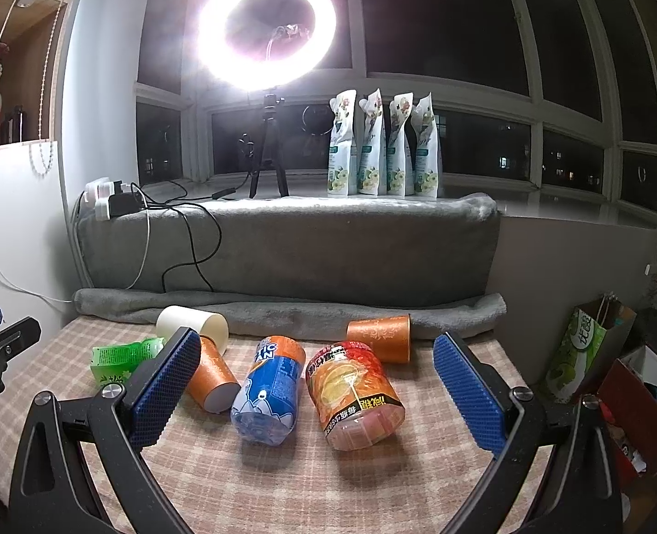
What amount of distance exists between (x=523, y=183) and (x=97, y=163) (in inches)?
65.06

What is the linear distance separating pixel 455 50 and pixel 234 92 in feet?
3.308

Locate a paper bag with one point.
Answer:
(590, 352)

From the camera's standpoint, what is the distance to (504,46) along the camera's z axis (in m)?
0.859

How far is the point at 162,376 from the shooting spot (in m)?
0.077

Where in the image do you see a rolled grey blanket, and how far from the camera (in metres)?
(290,313), 0.429 metres

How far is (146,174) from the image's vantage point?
81.8 centimetres

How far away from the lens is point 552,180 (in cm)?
107.2

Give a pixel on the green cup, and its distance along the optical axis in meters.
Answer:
[122,359], 0.280 meters

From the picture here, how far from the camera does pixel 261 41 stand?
0.412 metres

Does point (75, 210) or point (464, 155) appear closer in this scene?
point (75, 210)

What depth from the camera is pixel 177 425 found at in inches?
10.26

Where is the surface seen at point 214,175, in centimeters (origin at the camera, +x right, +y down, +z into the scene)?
(-51.7, -41.5, 116.9)

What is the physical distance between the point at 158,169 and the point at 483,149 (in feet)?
4.597

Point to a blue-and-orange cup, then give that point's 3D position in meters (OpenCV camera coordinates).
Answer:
[273, 391], at (-0.053, 0.123, 0.257)

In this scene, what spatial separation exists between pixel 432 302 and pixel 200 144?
111.5 centimetres

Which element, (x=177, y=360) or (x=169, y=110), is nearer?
(x=177, y=360)

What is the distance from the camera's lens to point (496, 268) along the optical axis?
439 millimetres

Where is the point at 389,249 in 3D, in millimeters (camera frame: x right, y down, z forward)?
(94, -26, 432)

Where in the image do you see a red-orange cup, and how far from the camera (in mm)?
[353, 396], 235 mm

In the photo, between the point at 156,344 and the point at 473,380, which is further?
the point at 156,344

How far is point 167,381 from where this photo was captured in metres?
0.080
